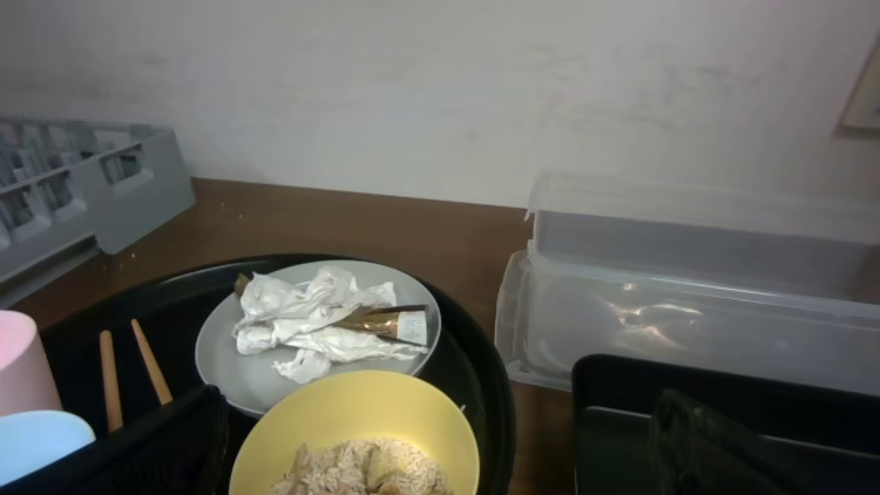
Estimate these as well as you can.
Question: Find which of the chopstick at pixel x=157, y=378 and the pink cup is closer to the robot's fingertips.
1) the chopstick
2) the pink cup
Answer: 2

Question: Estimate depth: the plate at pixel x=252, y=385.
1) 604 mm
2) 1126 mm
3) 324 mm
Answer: 3

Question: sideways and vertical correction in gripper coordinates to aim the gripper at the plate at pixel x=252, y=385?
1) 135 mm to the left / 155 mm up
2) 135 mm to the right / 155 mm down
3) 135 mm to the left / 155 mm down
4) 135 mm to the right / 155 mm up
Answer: 3

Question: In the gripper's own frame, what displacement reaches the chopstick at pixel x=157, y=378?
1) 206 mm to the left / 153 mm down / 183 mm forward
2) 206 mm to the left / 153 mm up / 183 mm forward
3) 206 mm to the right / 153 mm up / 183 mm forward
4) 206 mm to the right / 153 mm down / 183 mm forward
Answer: 1

